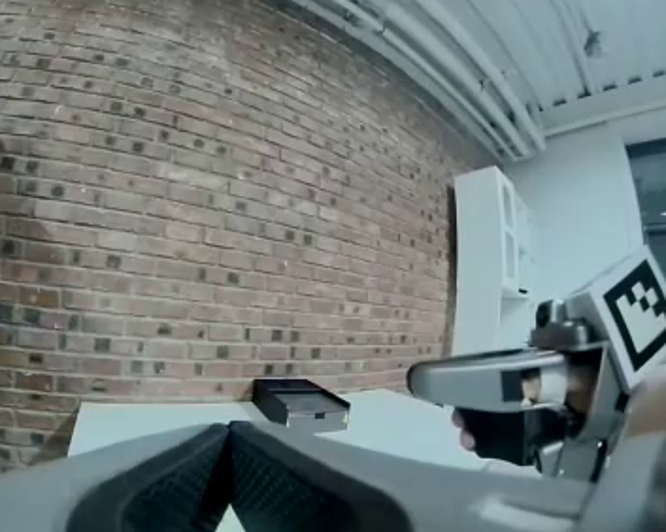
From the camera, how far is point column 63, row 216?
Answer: Roughly 20.2 inches.
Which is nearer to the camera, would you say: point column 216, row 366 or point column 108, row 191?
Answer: Point column 108, row 191.
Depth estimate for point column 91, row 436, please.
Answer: Roughly 15.1 inches.
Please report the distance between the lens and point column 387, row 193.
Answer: Roughly 56.0 inches.
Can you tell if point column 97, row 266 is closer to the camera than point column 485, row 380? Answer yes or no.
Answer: No.
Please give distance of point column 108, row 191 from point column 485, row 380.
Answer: Roughly 33.9 inches.
